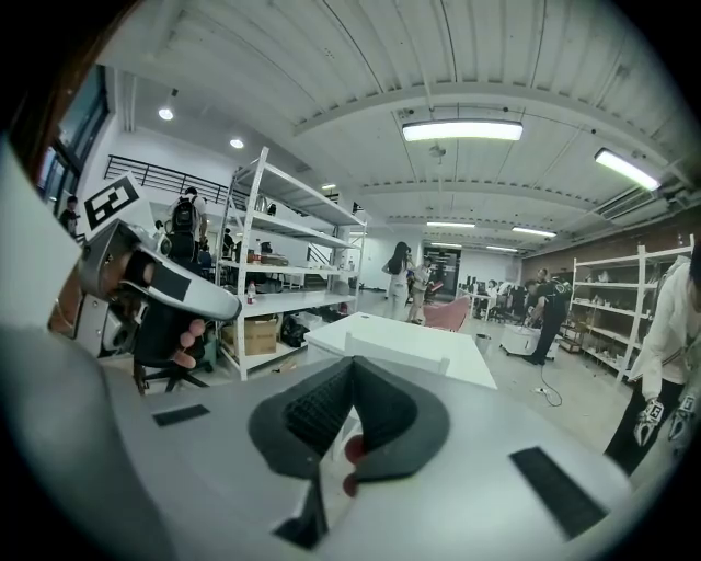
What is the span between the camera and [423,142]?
72.52 inches

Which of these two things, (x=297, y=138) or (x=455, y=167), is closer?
(x=297, y=138)

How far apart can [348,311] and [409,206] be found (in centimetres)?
322.9

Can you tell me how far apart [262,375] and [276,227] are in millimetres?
1480

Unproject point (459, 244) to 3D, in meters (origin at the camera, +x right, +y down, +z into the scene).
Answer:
(3.398, -0.927, 4.624)

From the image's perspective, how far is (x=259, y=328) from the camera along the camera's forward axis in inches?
53.07

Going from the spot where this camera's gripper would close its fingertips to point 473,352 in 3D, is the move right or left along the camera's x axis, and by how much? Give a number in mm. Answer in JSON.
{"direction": "right", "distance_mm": 616}

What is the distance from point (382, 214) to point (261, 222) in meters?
4.123

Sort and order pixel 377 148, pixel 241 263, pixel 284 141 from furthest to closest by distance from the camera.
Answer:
pixel 377 148 > pixel 284 141 > pixel 241 263

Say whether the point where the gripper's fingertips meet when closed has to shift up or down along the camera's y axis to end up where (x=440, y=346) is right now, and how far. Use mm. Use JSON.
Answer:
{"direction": "down", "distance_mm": 323}

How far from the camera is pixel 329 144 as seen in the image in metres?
2.156

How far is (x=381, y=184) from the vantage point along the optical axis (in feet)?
10.762

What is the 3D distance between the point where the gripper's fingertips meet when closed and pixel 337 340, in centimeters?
68.8

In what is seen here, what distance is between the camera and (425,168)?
95.87 inches

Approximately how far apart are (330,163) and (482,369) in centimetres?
318.3

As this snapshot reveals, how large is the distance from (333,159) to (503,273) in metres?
5.717

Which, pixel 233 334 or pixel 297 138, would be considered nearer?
pixel 233 334

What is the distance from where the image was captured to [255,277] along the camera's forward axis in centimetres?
284.5

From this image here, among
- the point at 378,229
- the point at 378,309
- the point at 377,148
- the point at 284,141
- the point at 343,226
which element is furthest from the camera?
the point at 378,229

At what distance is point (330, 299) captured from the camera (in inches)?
91.86

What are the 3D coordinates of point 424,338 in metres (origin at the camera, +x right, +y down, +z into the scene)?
(0.418, 0.368, 0.870)

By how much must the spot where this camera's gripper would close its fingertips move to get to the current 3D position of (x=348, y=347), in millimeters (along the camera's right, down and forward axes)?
(-4, 225, 483)

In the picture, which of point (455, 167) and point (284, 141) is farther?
point (455, 167)

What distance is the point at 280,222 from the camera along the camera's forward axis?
1.385 meters

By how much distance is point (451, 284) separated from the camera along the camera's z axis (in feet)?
15.607

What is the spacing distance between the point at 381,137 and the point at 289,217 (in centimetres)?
458.6

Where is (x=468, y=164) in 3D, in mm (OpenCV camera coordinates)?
(1859, -1748, 2018)
